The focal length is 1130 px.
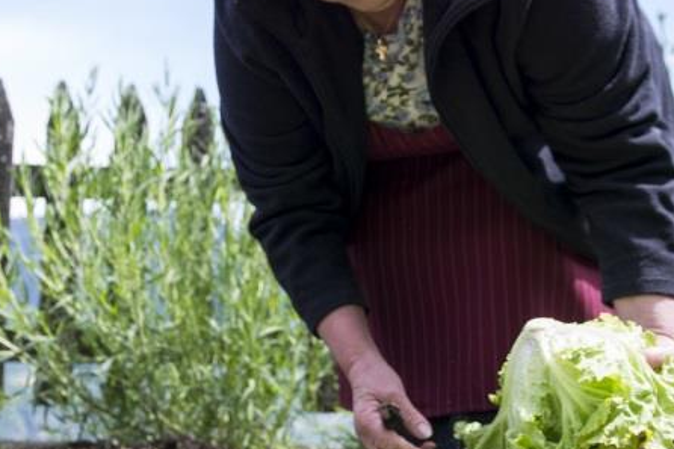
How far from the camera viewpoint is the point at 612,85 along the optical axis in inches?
100

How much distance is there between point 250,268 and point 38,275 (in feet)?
2.46

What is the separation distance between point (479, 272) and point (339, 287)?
376mm

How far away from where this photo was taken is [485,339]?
2.86 metres

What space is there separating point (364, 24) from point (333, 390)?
2727 mm

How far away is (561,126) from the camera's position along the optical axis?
2.62m

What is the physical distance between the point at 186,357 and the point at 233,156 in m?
1.15

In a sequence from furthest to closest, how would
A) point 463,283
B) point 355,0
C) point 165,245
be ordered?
point 165,245 > point 463,283 > point 355,0

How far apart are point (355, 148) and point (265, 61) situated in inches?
12.8

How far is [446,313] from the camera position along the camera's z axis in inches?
116

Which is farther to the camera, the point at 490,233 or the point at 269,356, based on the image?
the point at 269,356

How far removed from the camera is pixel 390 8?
265 cm

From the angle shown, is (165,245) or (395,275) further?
(165,245)

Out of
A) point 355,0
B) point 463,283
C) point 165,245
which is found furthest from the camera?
point 165,245

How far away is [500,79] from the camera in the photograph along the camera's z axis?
2595mm

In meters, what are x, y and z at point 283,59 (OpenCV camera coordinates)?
(-0.13, -0.39, 2.70)

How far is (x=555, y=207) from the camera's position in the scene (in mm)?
2735

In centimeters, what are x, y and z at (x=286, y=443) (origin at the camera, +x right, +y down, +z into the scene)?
(-20, 87, 451)

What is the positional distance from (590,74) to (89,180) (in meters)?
2.11

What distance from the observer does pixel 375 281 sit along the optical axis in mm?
3063

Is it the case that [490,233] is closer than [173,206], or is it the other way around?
[490,233]

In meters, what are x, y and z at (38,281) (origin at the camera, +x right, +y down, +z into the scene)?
(-1.14, 0.22, 4.22)

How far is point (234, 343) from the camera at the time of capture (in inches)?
155
